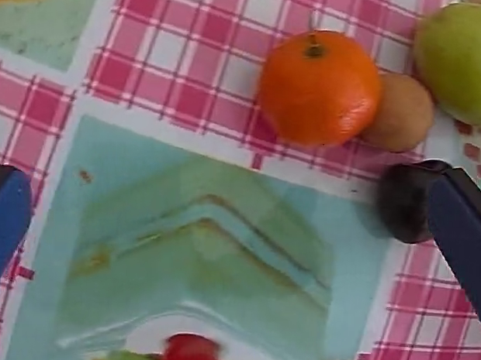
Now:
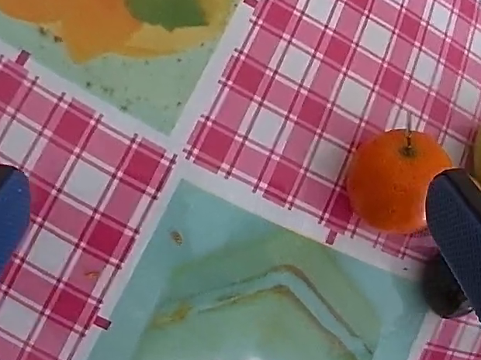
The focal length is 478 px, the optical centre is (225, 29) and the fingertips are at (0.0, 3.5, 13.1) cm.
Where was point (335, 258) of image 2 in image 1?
[265, 183]
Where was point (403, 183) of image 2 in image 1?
[311, 86]
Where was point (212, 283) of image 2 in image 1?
[128, 222]
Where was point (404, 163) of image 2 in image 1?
[310, 64]
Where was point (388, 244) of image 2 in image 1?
[328, 164]
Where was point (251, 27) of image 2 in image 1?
out of view
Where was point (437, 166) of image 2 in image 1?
[353, 68]
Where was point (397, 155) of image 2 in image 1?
[303, 57]
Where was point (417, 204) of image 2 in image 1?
[332, 111]
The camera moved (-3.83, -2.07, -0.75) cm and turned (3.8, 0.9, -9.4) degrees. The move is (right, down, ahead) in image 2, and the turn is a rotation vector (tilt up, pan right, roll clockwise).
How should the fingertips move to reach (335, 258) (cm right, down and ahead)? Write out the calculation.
Match in image 1: (265, 183)
Lens distortion: too large to triangulate
Depth ≈ 15.6 cm
Right of the camera ≈ 4.0 cm
Down from the camera ≈ 8.3 cm
Offset = (right, down, depth) - fingertips = (4.0, 8.3, 15.6) - (0.0, 3.5, 13.1) = (4.0, 4.8, 2.5) cm
Between the fingers? no
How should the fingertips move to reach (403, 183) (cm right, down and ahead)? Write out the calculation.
Match in image 1: (311, 86)
Lens distortion: too large to triangulate
Depth ≈ 14.0 cm
Right of the camera ≈ 5.7 cm
Down from the camera ≈ 4.9 cm
Offset = (right, down, depth) - fingertips = (5.7, 4.9, 14.0) - (0.0, 3.5, 13.1) = (5.7, 1.4, 0.9) cm
Between the fingers? no
